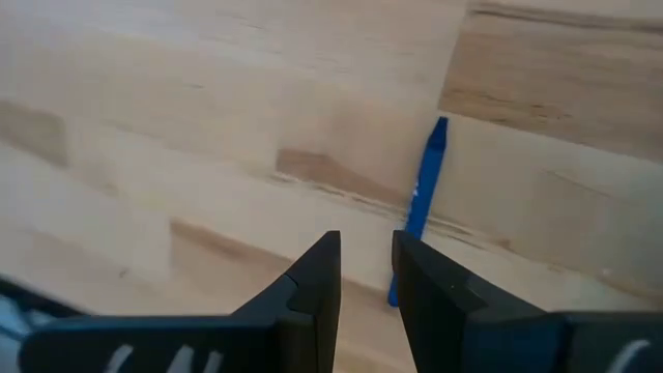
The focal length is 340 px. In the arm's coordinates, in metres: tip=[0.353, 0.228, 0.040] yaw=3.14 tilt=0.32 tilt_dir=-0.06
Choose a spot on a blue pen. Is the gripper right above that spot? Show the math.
Blue pen: pixel (436, 144)
Where the gripper would land: (393, 198)
Error right in the picture ≈ 0.016 m
Error up in the picture ≈ 0.025 m
Picture right, in the arm's axes = (cos(yaw), sin(yaw)) = (cos(3.14), sin(3.14)) = (-1.000, 0.002)
Picture up, in the arm's axes = (-sin(yaw), cos(yaw)) = (-0.002, -1.000)
Move = error right × picture right + error up × picture up = 0.016 × (-1.000, 0.002) + 0.025 × (-0.002, -1.000) = (-0.016, -0.025) m
Goal = tip + move = (0.353, 0.228) + (-0.016, -0.025) = (0.337, 0.203) m
Length of the move = √((-0.016)² + (-0.025)²) = 0.030 m
Lined up (within 0.02 m)? 0.030 ≥ 0.02, so no
